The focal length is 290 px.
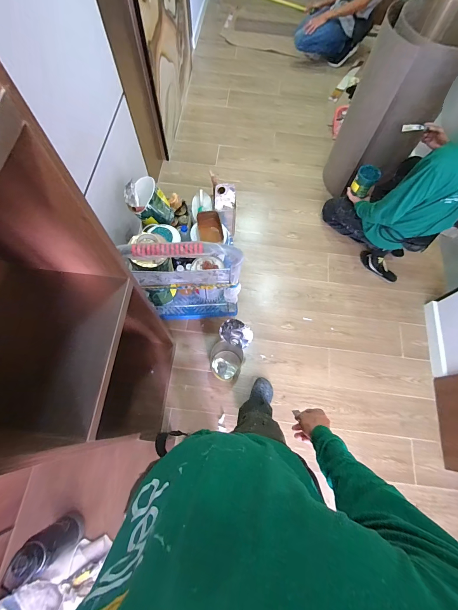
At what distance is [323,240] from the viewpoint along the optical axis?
1.687 m

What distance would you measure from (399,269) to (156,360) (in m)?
1.399

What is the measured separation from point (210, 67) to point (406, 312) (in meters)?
2.156

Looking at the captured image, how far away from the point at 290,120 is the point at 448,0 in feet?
3.195

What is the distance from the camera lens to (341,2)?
1.898 metres

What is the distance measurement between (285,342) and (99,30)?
57.08 inches

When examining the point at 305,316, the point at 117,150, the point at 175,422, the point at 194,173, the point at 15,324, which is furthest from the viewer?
the point at 194,173

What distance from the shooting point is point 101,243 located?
61.2cm

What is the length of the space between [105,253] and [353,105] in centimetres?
149.9

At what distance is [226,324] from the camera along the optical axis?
1.283 metres

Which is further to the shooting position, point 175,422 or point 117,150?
point 175,422

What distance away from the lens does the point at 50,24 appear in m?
0.838

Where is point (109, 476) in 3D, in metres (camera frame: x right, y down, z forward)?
(-0.385, 0.553, 0.927)

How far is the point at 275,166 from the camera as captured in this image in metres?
1.865

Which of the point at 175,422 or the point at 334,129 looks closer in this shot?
the point at 175,422

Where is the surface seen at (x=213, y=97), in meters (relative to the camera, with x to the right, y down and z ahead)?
(-0.109, -1.445, 2.008)

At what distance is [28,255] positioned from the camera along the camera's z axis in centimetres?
67.6

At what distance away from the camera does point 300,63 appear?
2147 mm

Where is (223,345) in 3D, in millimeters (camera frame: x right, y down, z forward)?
(-26, 186, 1309)

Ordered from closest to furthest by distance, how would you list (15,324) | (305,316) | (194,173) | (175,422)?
(15,324) < (175,422) < (305,316) < (194,173)

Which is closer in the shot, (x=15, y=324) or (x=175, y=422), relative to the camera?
(x=15, y=324)

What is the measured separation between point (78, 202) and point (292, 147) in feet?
5.863

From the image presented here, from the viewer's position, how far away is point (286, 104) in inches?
80.37
